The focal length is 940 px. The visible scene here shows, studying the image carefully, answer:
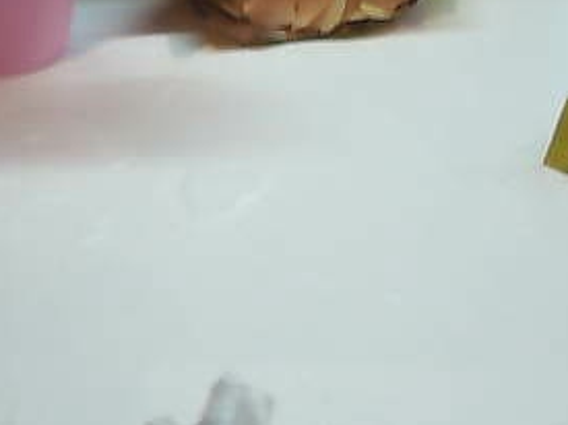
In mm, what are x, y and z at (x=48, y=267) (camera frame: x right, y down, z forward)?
(-99, 23, 398)

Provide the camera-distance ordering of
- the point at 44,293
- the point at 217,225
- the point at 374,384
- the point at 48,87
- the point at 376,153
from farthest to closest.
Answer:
the point at 48,87, the point at 376,153, the point at 217,225, the point at 44,293, the point at 374,384

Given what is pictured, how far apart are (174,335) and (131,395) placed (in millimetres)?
32

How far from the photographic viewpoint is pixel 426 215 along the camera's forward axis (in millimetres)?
419

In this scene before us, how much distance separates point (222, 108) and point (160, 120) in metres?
0.035

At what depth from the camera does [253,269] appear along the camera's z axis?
392 millimetres

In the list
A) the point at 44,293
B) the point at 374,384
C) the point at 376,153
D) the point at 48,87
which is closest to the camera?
the point at 374,384

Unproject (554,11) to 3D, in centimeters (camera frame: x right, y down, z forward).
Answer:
(17.6, -13.0, 60.3)

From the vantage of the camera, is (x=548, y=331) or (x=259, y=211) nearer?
(x=548, y=331)

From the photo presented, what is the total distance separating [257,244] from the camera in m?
0.407

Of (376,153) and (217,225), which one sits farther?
(376,153)

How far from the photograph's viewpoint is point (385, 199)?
0.432 m

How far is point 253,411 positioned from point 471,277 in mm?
109

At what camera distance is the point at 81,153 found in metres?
0.475

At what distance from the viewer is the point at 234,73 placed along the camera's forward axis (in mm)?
547

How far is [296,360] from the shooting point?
13.65 inches

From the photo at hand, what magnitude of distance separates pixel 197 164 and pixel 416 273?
0.131 m

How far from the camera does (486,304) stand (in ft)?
1.208

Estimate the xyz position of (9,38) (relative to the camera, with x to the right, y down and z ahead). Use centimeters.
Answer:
(-15.9, -10.1, 53.3)

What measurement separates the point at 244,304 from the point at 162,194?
0.292 ft

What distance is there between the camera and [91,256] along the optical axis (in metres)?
0.404

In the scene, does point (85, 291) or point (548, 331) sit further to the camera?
point (85, 291)

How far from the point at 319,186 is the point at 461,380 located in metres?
0.135
